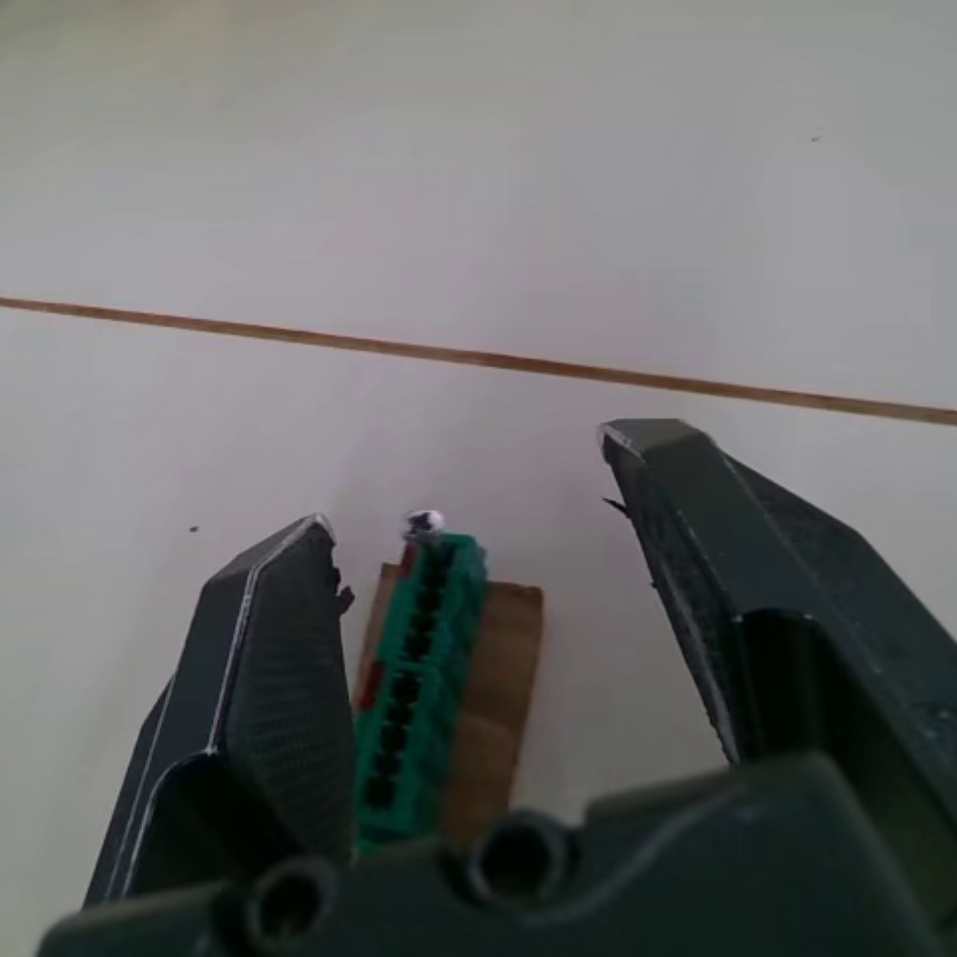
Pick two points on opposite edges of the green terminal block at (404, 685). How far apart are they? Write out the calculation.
Actual size: about 1.3 cm
Opposite edges: (370, 678), (459, 697)
Size in the image = sqrt((459 - 370)^2 + (697 - 678)^2) = 91 px
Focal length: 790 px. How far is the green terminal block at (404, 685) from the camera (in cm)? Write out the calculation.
Depth = focal length * actual size / size in the image = 790 * 1.3 / 91 = 11.3 cm
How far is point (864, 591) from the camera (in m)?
0.062
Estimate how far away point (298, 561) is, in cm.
10.3
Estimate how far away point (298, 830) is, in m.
0.071
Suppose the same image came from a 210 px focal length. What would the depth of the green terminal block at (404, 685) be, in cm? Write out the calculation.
Depth = focal length * actual size / size in the image = 210 * 1.3 / 91 = 3.0 cm
